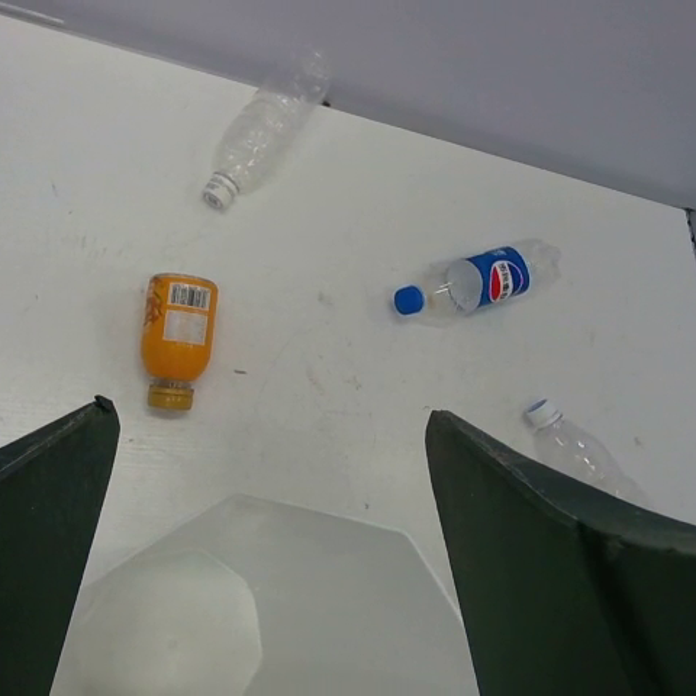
(1) Sideways distance, fingertips to the orange bottle at <177, 341> in cm?
Solution: 9.4 left
(2) Distance from the jaw tips to the orange bottle at <177, 341> along the approach axis in cm?
Solution: 23.6
